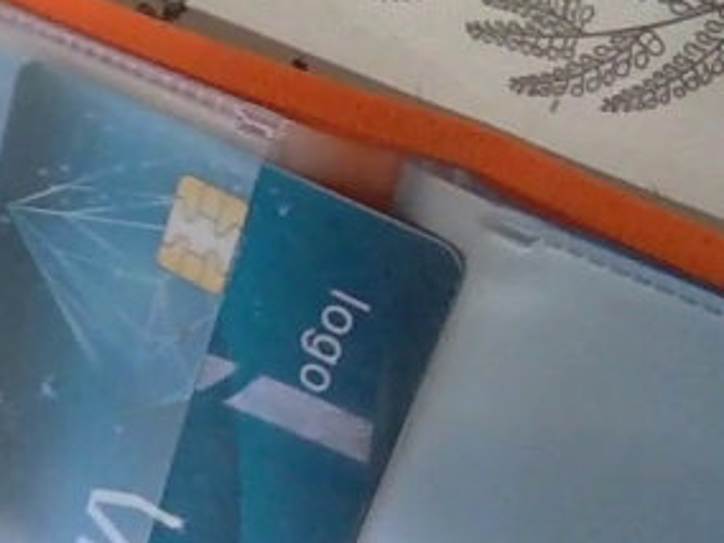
(1) how far is it the card holder at pixel (712, 513) to the spot at (19, 299)
Use mm. Reply in plain English.
Solution: 80 mm
(2) How far into the scene is the card holder at pixel (712, 513), counting from the camera? Use mm. Reply in plain English.
Solution: That's 97 mm.
(3) Tell me the distance between the camera and the spot at (256, 8). Use mm. Reply in plain English.
Solution: Approximately 112 mm.
